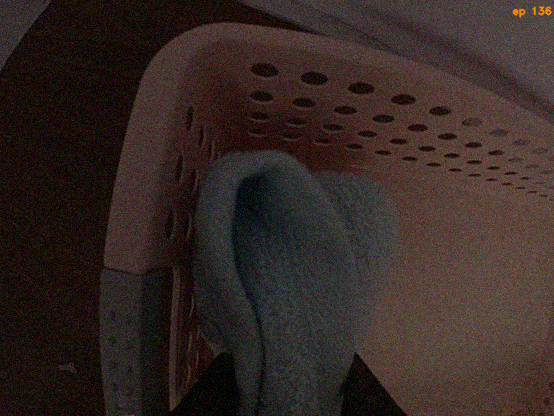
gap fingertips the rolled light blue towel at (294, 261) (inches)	1.8
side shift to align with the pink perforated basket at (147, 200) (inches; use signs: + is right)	-1.2
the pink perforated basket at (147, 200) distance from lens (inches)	2.4
